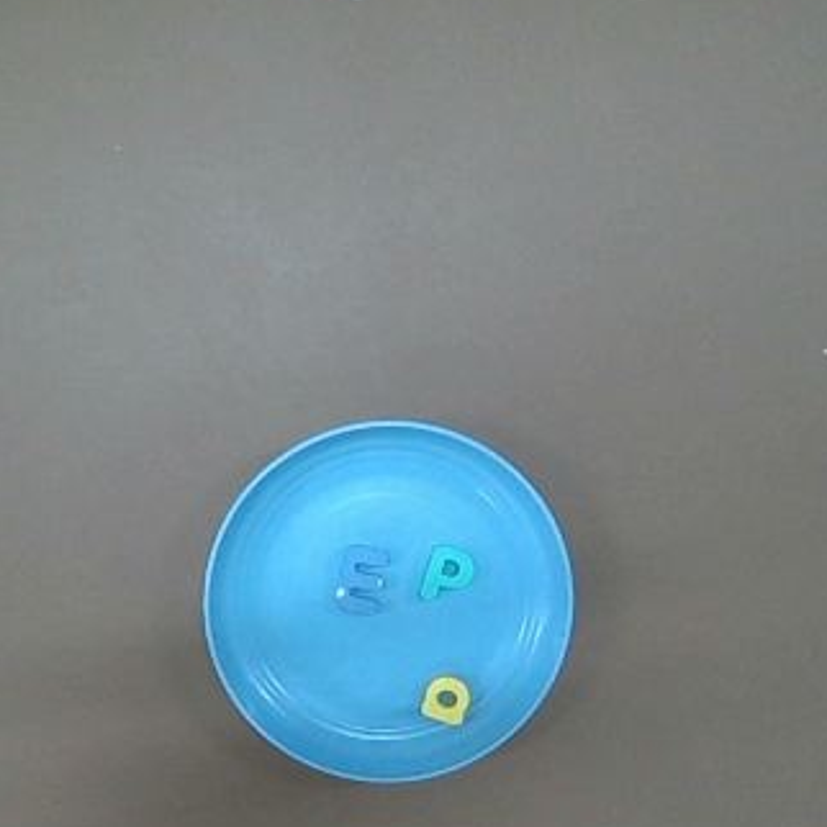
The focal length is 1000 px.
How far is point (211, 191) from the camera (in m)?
0.524
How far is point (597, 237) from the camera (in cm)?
53.1
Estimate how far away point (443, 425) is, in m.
0.543
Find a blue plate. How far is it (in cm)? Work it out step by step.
Location: (391, 604)
Endpoints: (206, 600), (571, 600)
Size in the image = 571 - 206 = 365 px
Real size ≈ 19.6 cm
Distance from the camera = focal length · real size / size in the image = 1000 · 19.6 / 365 = 53.7 cm
